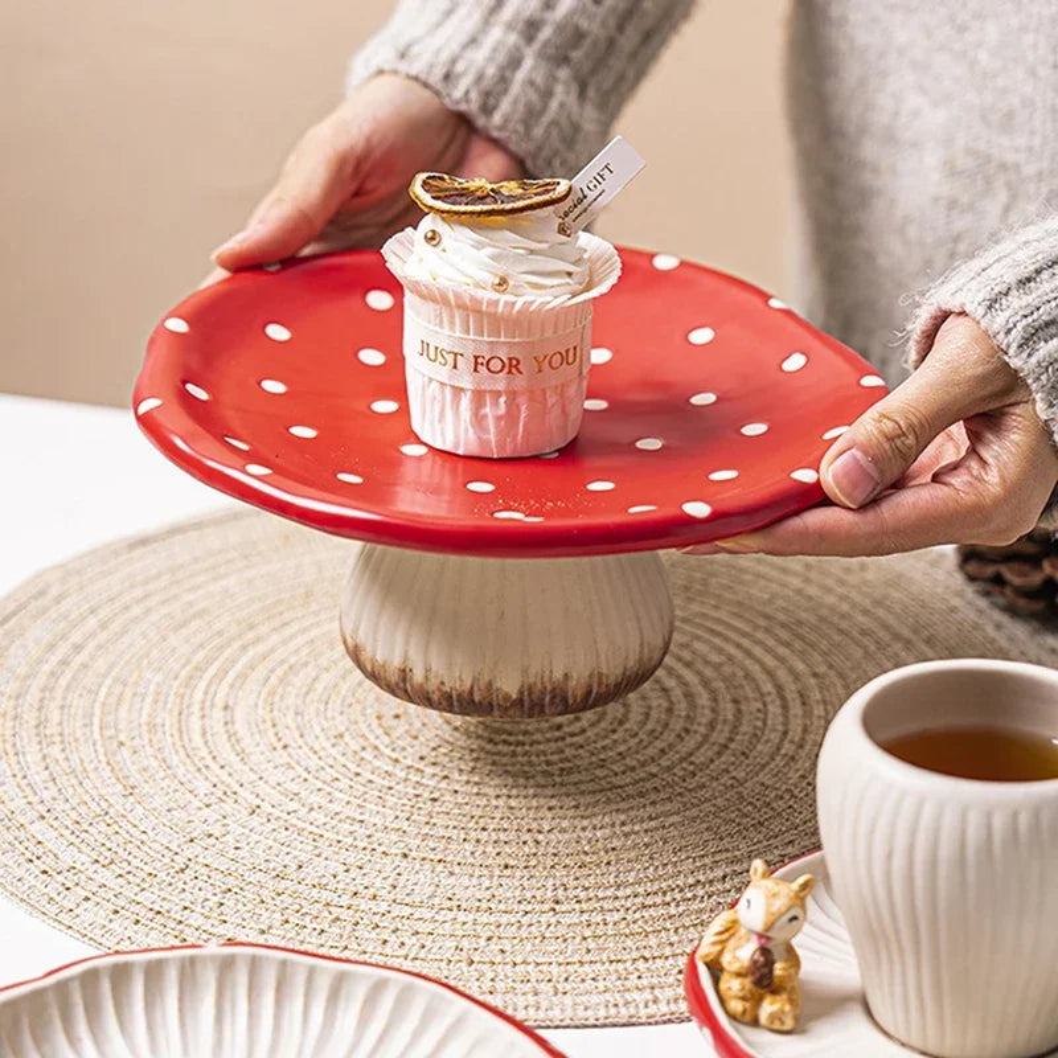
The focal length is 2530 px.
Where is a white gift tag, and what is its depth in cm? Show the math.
Pixel: (598, 184)
Edge pixels: (560, 230), (631, 146)
Size in pixels = sqrt((631 - 560)^2 + (230 - 146)^2) = 110 px
True size ≈ 3.7 cm
Distance = focal length * true size / size in pixels = 2530 * 3.7 / 110 = 85.1 cm
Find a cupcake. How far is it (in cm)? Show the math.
Pixel: (496, 314)
Edge pixels: (491, 184), (501, 456)
Size in pixels = sqrt((501 - 491)^2 + (456 - 184)^2) = 272 px
True size ≈ 9.1 cm
Distance = focal length * true size / size in pixels = 2530 * 9.1 / 272 = 84.6 cm
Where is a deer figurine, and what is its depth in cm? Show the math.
Pixel: (759, 950)
Edge pixels: (753, 1024), (766, 864)
Size in pixels = sqrt((766 - 753)^2 + (1024 - 864)^2) = 161 px
True size ≈ 4.4 cm
Distance = focal length * true size / size in pixels = 2530 * 4.4 / 161 = 69.1 cm
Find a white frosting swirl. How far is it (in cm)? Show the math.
Pixel: (500, 254)
Edge pixels: (415, 246), (587, 263)
Size in pixels = sqrt((587 - 415)^2 + (263 - 246)^2) = 173 px
True size ≈ 5.7 cm
Distance = focal length * true size / size in pixels = 2530 * 5.7 / 173 = 83.4 cm
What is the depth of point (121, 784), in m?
0.854
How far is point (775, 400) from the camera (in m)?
0.881
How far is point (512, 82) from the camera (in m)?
1.054
